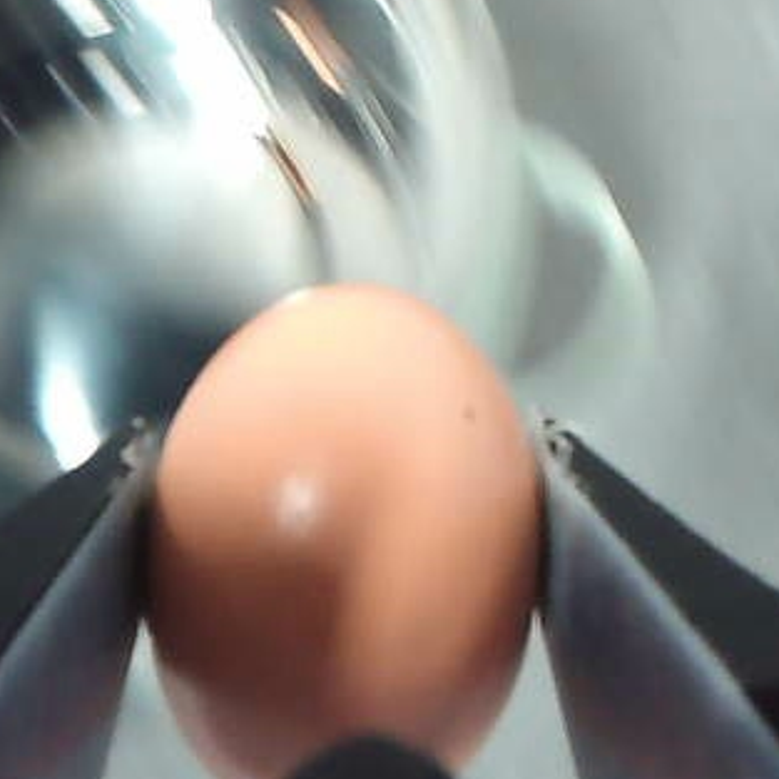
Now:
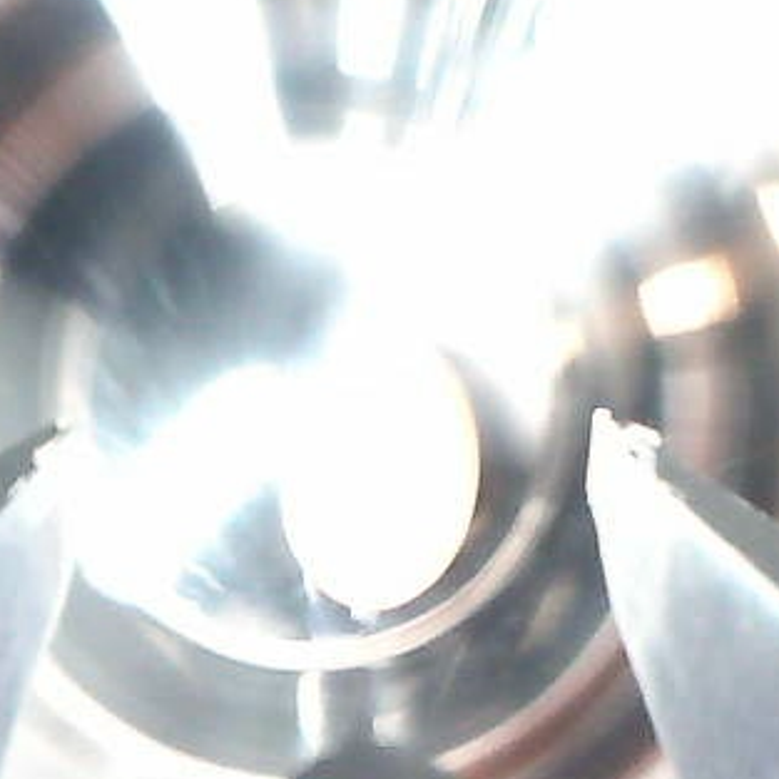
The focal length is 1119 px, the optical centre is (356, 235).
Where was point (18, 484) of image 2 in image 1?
on the gripper
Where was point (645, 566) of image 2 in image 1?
on the gripper
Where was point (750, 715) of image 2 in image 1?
on the gripper
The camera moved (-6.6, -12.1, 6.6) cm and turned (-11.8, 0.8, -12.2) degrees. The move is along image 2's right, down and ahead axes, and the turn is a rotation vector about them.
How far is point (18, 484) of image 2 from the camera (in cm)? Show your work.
Match in image 1: it moves with the camera, so can't triangulate
Depth ≈ 10.9 cm
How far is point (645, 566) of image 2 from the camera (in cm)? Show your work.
Match in image 1: it moves with the camera, so can't triangulate
Depth ≈ 11.6 cm
